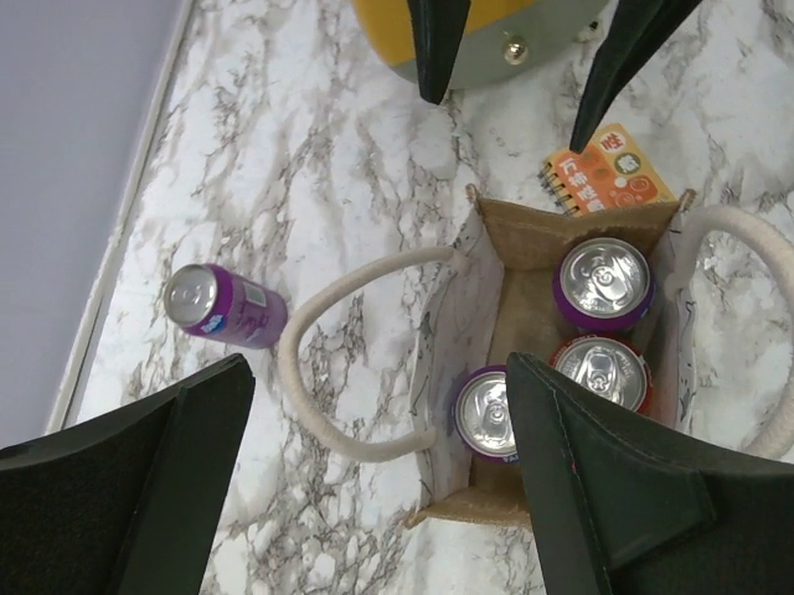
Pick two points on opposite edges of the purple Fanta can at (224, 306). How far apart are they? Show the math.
Physical span ≈ 5.9 cm
Opposite edges: (216, 339), (233, 274)
Span in pixels = √((233 − 216)² + (339 − 274)²) = 67 px
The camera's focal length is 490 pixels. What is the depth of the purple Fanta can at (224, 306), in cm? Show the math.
Depth = focal length × physical span ÷ span in pixels = 490 × 5.9 ÷ 67 = 43.1 cm
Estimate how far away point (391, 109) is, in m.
0.53
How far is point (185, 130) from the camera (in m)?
0.61
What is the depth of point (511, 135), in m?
0.48
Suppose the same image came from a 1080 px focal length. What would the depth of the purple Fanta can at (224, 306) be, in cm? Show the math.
Depth = focal length × physical span ÷ span in pixels = 1080 × 5.9 ÷ 67 = 95.1 cm
